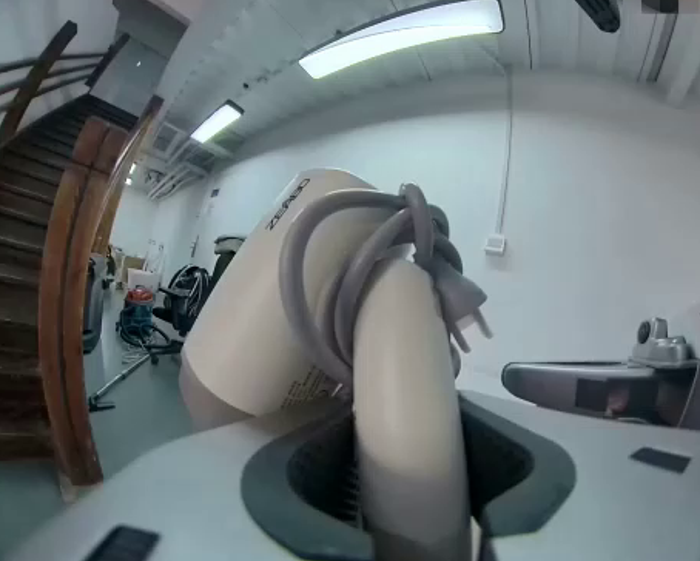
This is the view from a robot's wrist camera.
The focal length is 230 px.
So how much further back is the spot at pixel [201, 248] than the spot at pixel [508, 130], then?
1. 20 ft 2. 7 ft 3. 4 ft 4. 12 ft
2
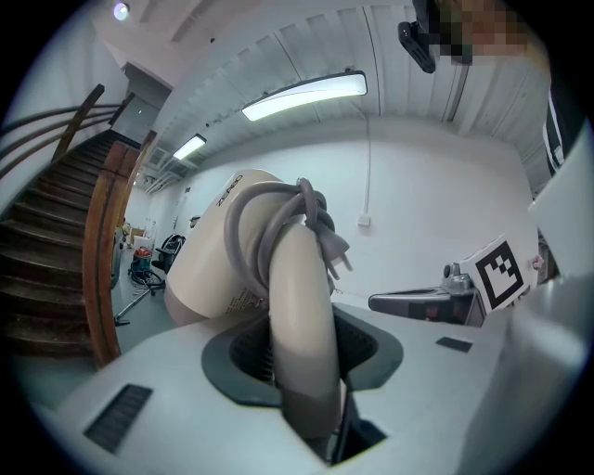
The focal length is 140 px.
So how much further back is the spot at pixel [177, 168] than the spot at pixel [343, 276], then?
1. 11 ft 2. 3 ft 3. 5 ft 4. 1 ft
3
